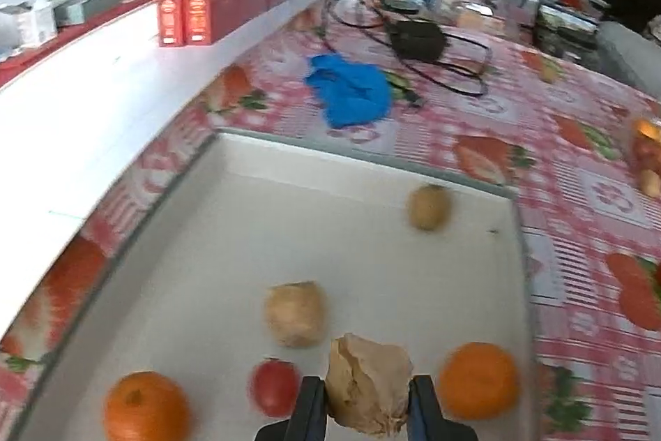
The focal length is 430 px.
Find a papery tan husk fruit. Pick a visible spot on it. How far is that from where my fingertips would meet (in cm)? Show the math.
Where the fingertips would meet: pixel (363, 393), depth ≈ 13.1 cm
Papery tan husk fruit: pixel (368, 394), depth ≈ 10.4 cm
Forward = object depth - fingertip depth = 10.4 - 13.1 = -2.7 cm
Right of the fingertips ≈ 0.1 cm
Down from the fingertips ≈ -0.7 cm
Straight-line distance = √(forward² + right² + down²) = √((-2.7)² + 0.1² + (-0.7)²) = 2.8 cm
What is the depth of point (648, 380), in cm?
22.4
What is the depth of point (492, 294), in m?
0.249
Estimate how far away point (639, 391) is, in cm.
21.8
